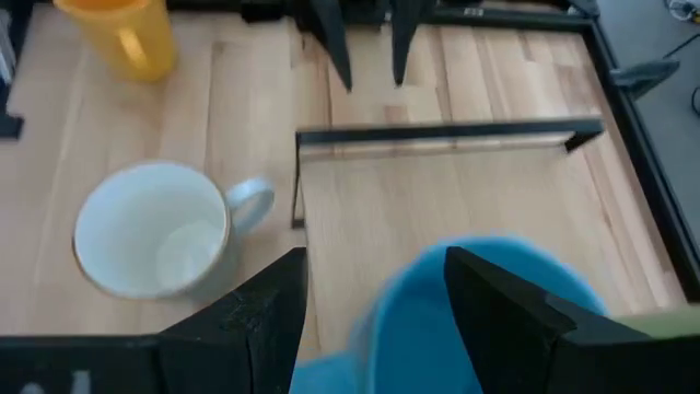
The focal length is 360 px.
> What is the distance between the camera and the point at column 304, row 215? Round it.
21 cm.
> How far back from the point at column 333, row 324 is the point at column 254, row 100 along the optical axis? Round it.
21 cm.
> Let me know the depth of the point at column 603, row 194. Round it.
43 cm.
